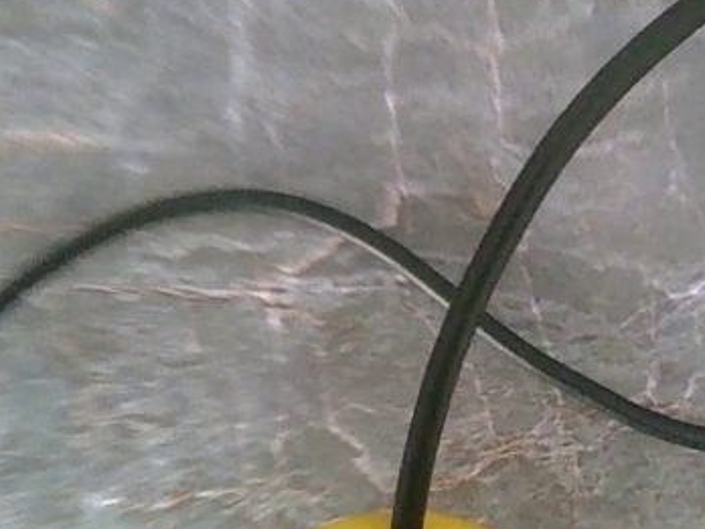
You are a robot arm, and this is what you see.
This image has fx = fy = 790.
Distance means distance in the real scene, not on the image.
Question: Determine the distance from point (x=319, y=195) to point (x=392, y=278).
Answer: 0.015 metres

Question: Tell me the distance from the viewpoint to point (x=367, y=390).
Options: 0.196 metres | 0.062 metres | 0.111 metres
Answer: 0.111 metres

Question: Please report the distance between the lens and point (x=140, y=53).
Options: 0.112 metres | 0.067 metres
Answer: 0.112 metres

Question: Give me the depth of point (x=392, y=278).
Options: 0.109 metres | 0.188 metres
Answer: 0.109 metres

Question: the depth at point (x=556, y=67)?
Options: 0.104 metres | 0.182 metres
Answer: 0.104 metres

